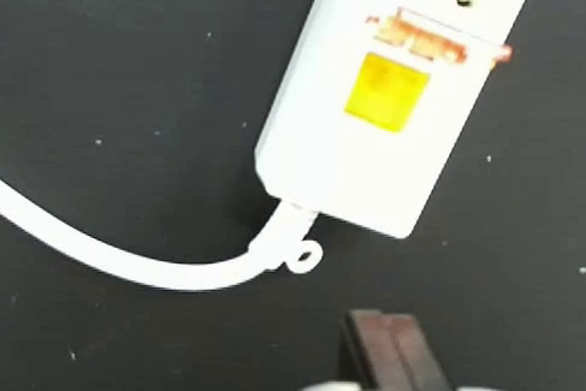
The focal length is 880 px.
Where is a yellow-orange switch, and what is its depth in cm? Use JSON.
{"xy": [388, 89], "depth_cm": 25.8}
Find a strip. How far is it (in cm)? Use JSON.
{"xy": [343, 118], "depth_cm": 26.1}
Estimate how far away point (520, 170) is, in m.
0.31
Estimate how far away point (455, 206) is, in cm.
31.5
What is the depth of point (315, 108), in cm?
26.2
